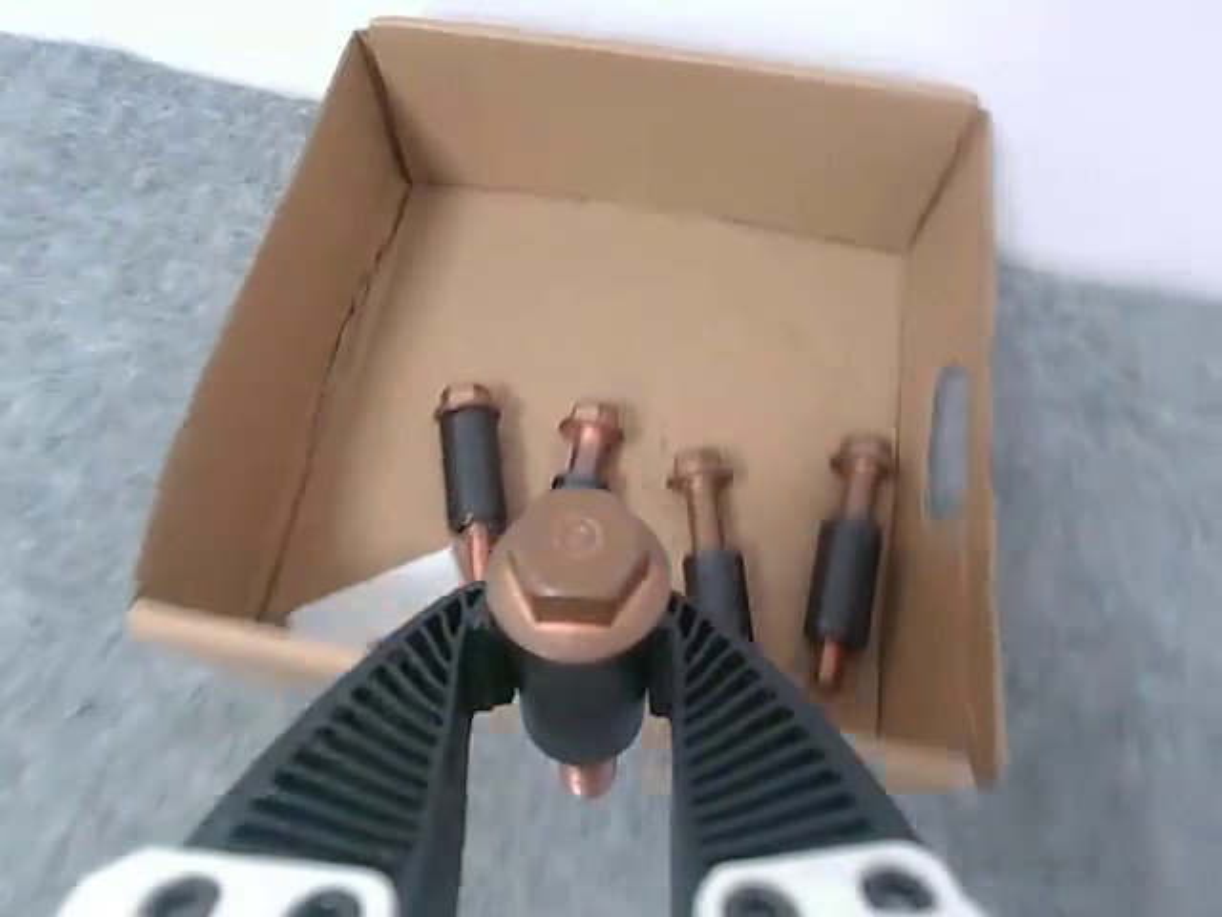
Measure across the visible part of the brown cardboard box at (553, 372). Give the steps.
True size ≈ 20.5 cm
Endpoints: (231, 314), (990, 451)
Apparent size = √((990 - 231)² + (451 - 314)²) = 771 px
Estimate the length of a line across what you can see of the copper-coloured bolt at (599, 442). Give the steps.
True size ≈ 1.6 cm
Endpoints: (569, 442), (619, 442)
Apparent size = 619 - 569 = 50 px
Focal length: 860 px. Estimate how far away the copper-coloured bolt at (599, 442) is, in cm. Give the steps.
Depth = focal length · true size / apparent size = 860 · 1.6 / 50 = 27.5 cm
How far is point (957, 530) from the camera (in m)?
0.231
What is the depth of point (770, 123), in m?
0.282
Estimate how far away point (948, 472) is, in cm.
25.1
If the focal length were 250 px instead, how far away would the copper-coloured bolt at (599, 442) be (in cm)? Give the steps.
Depth = focal length · true size / apparent size = 250 · 1.6 / 50 = 8.0 cm
